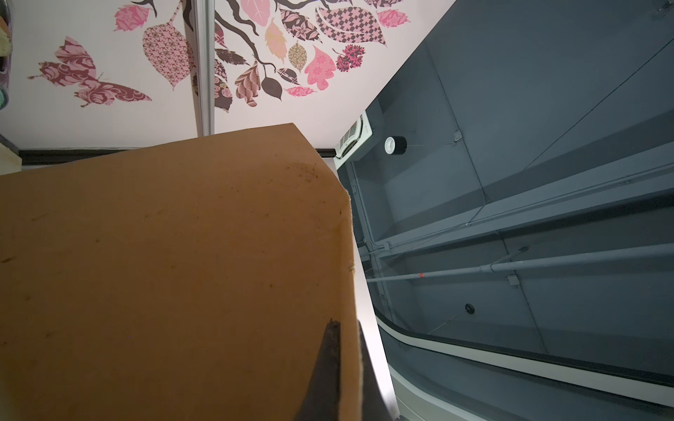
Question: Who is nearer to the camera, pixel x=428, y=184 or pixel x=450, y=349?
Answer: pixel x=450, y=349

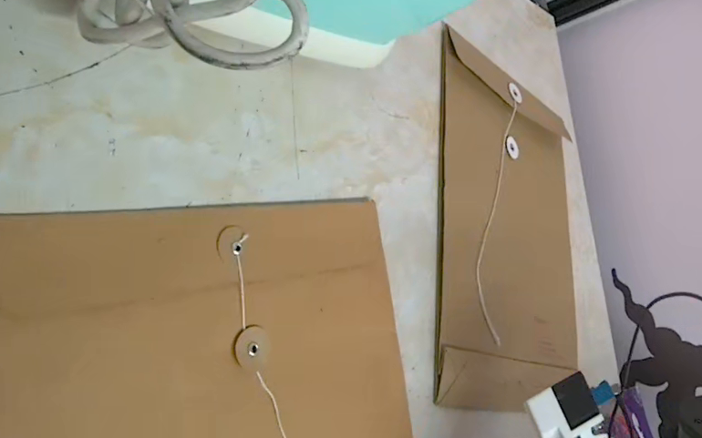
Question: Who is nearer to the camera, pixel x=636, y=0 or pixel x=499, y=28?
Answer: pixel x=499, y=28

